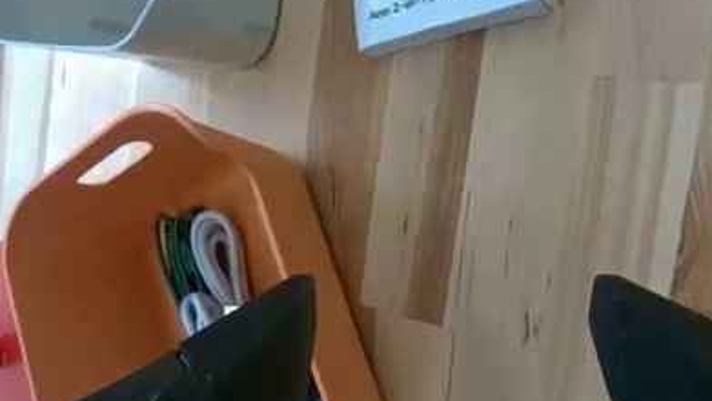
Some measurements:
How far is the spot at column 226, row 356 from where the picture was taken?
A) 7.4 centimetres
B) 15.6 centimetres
A)
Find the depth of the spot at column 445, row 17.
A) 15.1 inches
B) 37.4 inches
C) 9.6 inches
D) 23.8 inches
C)
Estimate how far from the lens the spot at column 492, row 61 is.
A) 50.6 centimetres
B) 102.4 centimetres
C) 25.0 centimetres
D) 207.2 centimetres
C)
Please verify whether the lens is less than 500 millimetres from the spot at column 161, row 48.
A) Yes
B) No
A)
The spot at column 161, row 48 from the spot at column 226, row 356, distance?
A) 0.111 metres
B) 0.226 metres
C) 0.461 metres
B)
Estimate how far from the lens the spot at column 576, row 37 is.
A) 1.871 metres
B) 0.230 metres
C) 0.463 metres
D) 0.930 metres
B)
